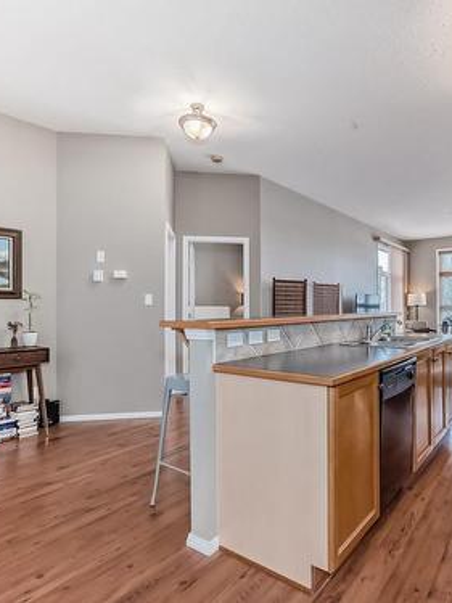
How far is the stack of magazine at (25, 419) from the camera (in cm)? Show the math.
Opposite edges: (24, 401), (24, 437)
True size: about 31.4 cm
Size in the image = 437 - 401 = 36 px
Focal length: about 390 px
Depth = focal length * true size / size in the image = 390 * 31.4 / 36 = 340.2 cm
